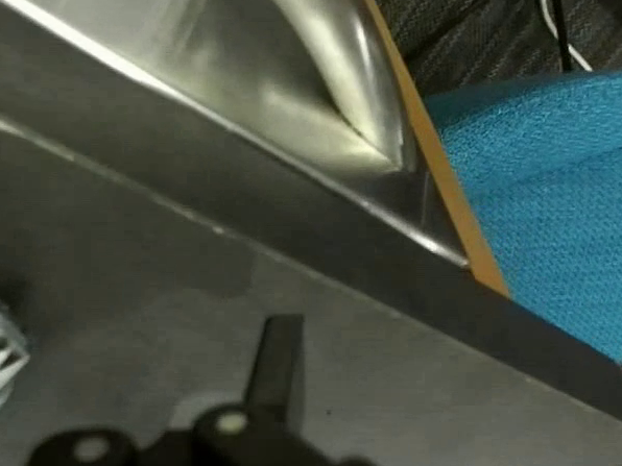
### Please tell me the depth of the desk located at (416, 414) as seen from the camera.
237mm

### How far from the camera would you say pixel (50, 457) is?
106mm

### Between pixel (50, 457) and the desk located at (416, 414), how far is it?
150mm

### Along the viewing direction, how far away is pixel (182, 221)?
168mm

